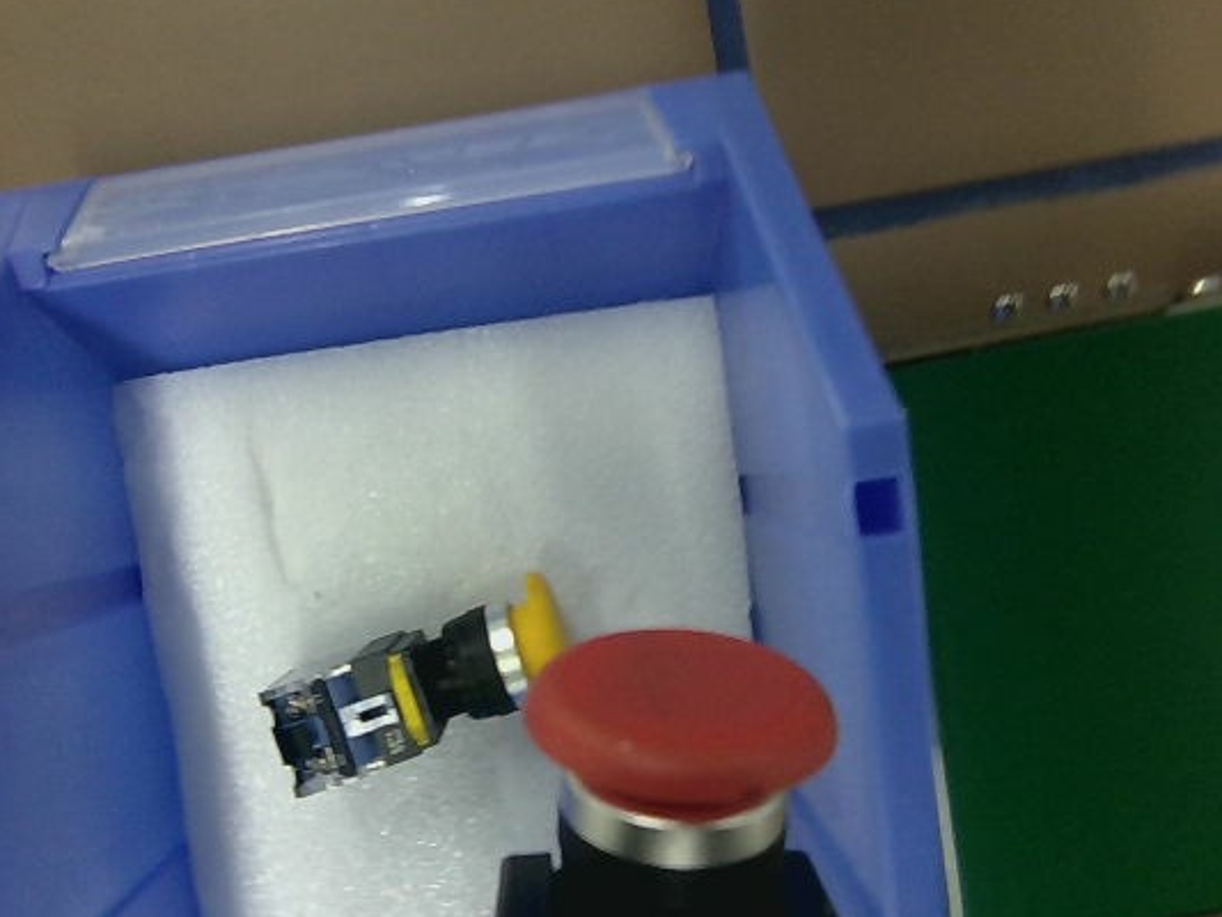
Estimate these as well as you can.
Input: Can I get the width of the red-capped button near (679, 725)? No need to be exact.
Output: 4 centimeters
